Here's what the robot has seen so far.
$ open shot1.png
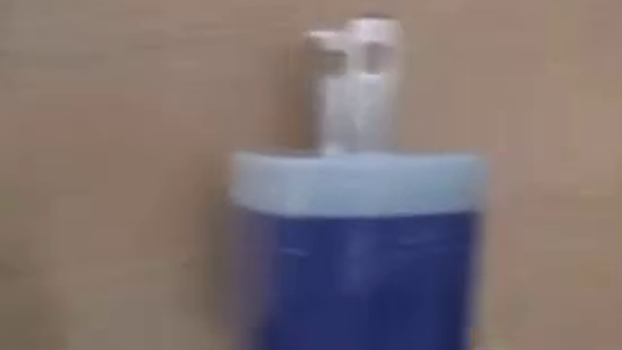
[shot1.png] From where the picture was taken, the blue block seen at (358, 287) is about 3 inches away.
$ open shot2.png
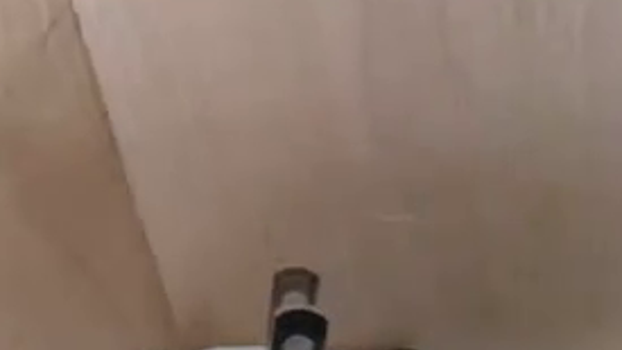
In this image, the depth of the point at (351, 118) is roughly 4 inches.
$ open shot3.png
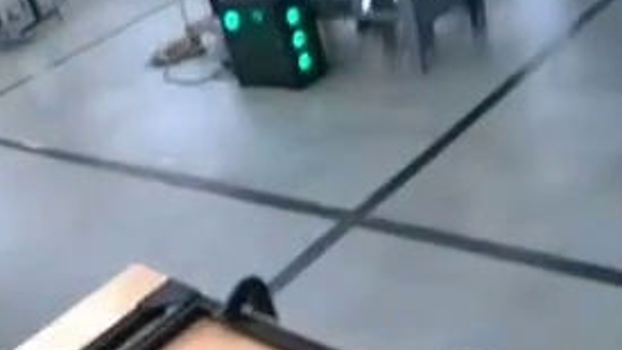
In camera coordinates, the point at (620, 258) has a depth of 85 inches.
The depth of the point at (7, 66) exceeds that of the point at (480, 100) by 89 inches.
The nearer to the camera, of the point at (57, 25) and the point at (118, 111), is the point at (118, 111).
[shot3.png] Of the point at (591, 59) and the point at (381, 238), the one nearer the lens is the point at (381, 238).
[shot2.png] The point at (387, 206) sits 4 inches from the camera.
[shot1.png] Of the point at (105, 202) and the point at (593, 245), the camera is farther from the point at (593, 245).
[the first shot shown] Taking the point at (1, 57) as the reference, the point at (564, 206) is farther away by 1 inch.
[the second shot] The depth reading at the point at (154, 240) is 4 inches.
